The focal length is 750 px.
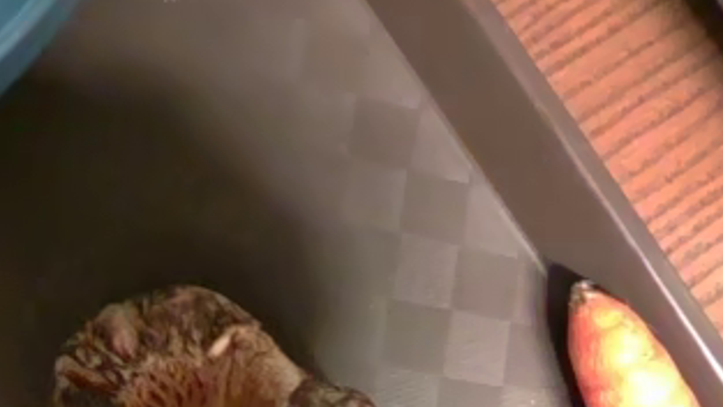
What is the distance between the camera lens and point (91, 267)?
0.133m

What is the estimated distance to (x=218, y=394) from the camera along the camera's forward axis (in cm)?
11.3

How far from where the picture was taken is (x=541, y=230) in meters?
0.149

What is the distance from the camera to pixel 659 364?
13.5cm

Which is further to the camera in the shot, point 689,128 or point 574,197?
point 689,128

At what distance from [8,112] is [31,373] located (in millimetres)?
47

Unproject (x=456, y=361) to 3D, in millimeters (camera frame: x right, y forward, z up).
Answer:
(18, 144, -30)

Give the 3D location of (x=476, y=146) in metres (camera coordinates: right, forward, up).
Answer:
(0.023, 0.150, 0.011)

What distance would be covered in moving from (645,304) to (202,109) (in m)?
0.091

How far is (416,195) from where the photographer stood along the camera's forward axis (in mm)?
148

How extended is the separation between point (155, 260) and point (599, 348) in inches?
3.21

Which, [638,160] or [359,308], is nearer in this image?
[359,308]

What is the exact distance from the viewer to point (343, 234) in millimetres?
144

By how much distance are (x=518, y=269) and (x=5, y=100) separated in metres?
0.103

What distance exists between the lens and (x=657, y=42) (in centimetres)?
16.7

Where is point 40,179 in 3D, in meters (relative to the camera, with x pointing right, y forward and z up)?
(-0.058, 0.133, 0.004)

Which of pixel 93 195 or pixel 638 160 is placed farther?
pixel 638 160

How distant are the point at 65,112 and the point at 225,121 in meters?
0.029

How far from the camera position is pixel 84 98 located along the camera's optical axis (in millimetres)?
137

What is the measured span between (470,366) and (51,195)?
8.4 cm

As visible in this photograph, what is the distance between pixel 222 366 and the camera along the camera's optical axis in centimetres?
11.4
